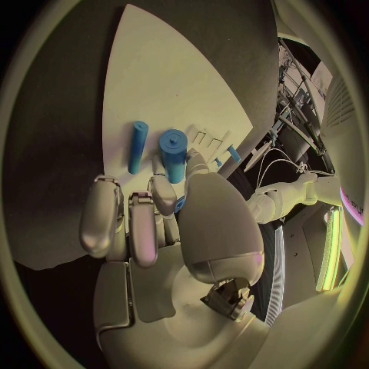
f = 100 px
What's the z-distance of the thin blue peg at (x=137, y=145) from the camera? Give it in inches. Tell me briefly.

Around 3.6 inches.

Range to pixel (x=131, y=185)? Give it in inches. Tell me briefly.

6.0 inches.

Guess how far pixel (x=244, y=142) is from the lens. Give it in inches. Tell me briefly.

14.1 inches, roughly.

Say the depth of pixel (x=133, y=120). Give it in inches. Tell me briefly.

Depth: 3.3 inches.

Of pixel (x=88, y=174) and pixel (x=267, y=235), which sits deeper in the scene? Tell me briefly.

Pixel (x=267, y=235), by depth.

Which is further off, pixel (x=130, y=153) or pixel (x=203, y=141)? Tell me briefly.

Pixel (x=203, y=141).

